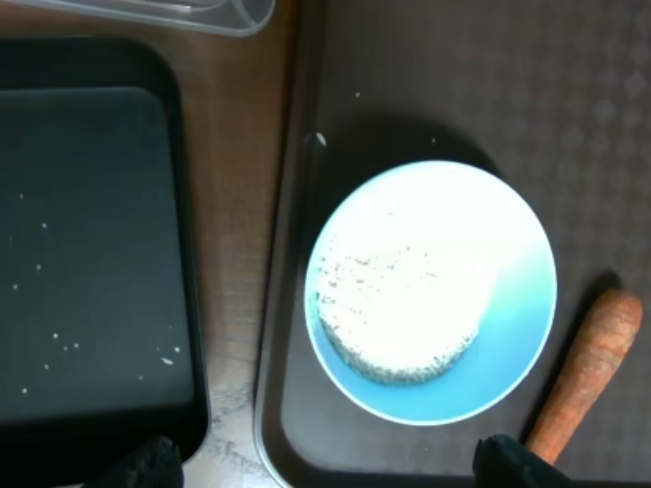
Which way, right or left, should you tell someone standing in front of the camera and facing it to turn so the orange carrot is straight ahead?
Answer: left
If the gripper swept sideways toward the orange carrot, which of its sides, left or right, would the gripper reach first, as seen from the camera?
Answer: left
